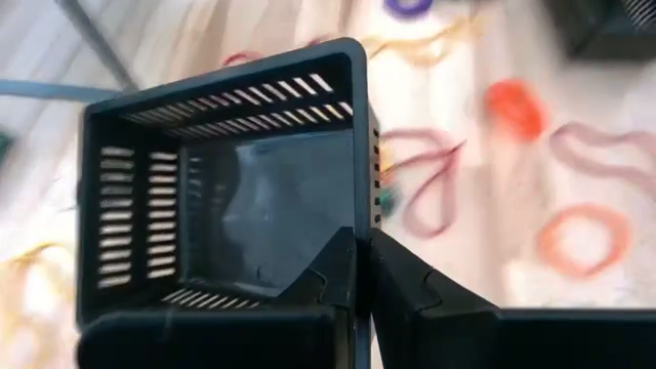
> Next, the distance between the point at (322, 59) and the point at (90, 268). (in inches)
around 5.9 inches
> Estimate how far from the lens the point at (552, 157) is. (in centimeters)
around 28.4 centimeters
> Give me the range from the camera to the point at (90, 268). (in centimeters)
around 16.0 centimeters
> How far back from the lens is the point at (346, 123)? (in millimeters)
around 148 millimeters
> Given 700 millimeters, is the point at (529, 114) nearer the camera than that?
yes
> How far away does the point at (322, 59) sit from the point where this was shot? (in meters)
around 0.107 meters
